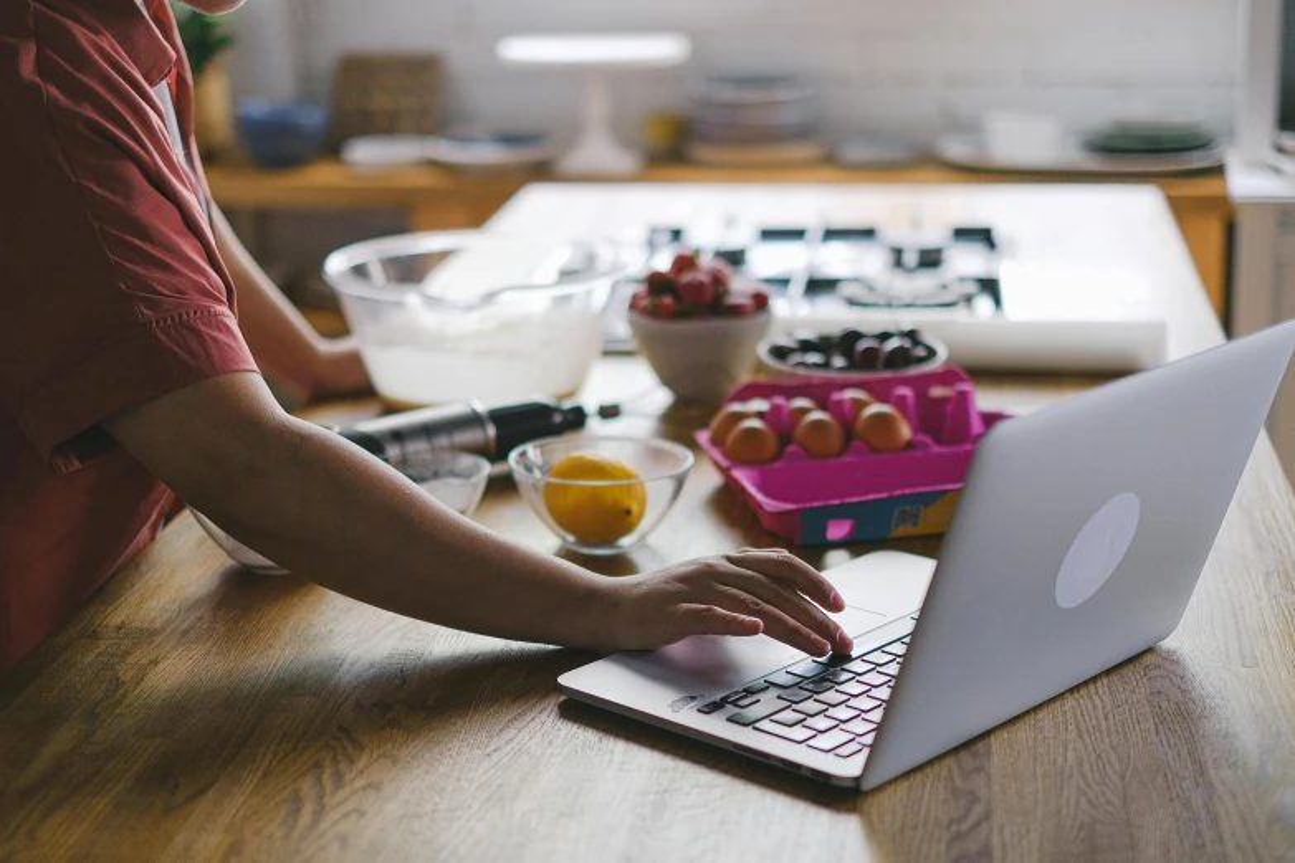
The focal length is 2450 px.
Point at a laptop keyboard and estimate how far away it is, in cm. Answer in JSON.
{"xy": [819, 700], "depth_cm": 149.0}
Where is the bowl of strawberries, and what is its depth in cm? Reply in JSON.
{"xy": [698, 326], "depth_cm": 207.1}
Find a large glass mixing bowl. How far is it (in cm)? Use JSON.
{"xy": [473, 314], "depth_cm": 206.2}
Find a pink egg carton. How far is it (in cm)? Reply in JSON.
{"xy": [862, 472], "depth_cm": 179.8}
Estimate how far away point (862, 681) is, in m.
1.513
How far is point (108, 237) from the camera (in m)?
1.486
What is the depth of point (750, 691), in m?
1.504
